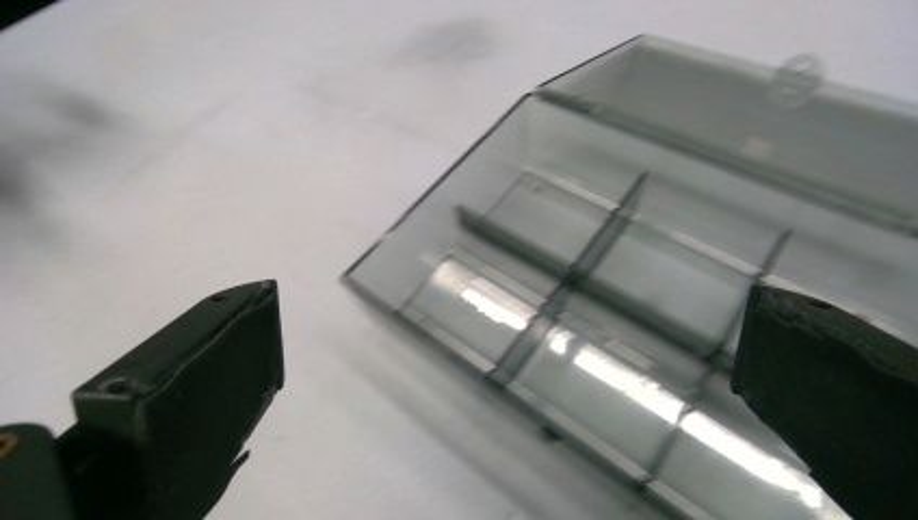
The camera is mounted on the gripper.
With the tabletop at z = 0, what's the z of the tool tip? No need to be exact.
9cm
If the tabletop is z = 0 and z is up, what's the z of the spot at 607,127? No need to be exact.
4cm
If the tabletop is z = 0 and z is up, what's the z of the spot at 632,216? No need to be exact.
0cm
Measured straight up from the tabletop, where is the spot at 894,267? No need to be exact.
2cm
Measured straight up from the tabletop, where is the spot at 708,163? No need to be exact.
4cm
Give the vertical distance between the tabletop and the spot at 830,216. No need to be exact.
3cm
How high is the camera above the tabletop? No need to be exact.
18cm
